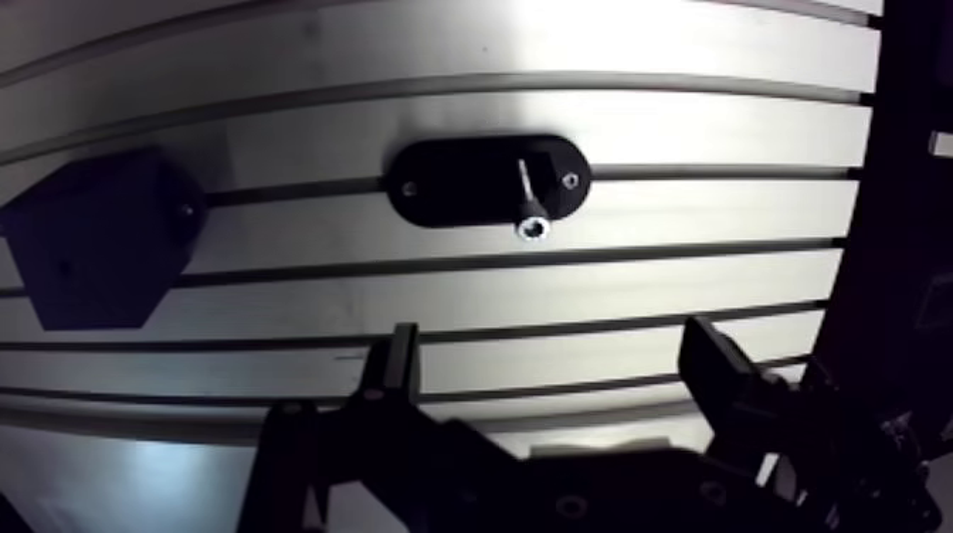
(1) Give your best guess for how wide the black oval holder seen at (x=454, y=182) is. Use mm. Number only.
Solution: 44
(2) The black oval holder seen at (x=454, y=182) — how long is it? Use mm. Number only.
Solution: 105
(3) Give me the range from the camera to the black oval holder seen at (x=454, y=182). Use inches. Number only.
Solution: 10.5
